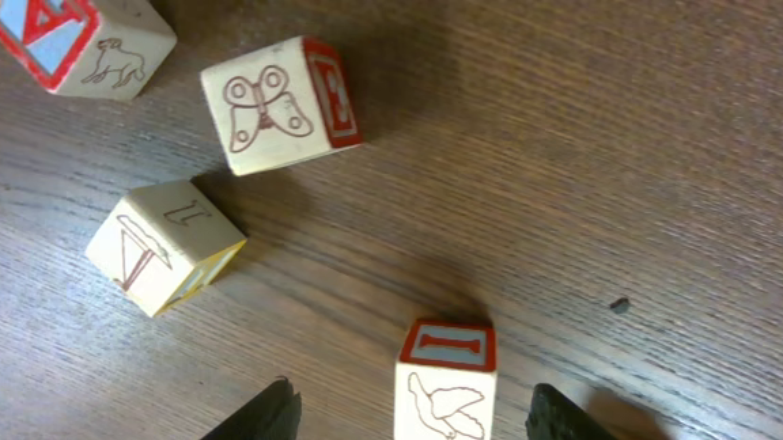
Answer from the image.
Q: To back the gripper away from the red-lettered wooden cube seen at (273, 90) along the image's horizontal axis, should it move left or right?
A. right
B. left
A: A
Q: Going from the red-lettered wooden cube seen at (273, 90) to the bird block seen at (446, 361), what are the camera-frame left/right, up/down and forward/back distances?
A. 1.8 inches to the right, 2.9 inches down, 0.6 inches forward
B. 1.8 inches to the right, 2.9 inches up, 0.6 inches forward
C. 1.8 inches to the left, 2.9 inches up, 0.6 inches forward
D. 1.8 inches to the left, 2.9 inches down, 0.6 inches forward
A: A
